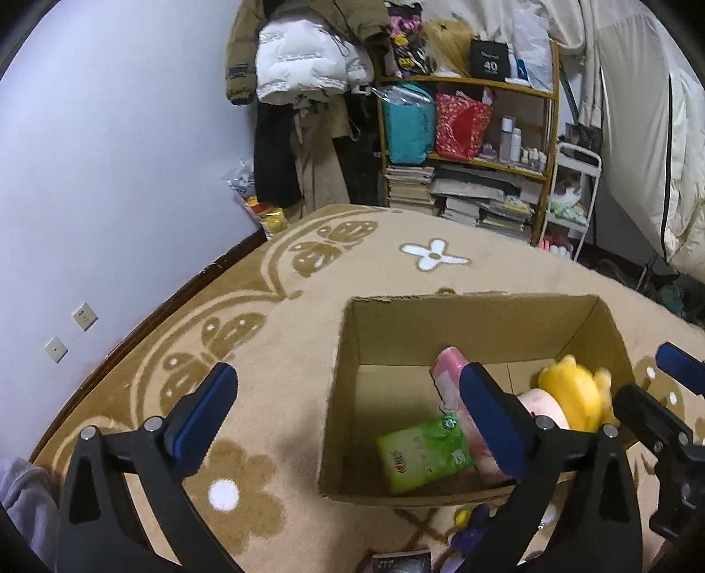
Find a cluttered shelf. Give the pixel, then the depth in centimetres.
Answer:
(x=467, y=146), 85.0 cm
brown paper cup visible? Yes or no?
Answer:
No
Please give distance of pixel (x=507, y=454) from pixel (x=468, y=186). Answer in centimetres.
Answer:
111.9 cm
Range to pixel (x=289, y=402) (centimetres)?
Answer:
26.2 cm
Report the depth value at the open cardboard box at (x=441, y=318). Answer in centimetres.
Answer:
21.4 cm
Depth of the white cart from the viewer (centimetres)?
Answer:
74.6 cm
